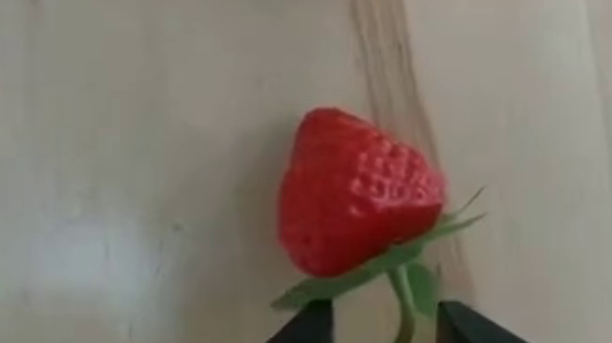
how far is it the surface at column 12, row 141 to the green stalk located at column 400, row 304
8.4 centimeters
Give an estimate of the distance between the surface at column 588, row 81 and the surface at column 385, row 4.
5.0 centimeters
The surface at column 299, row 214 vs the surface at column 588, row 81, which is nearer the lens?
the surface at column 299, row 214
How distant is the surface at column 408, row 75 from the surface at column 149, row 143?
5.6 centimeters
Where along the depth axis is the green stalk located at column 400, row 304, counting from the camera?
12.5 centimeters
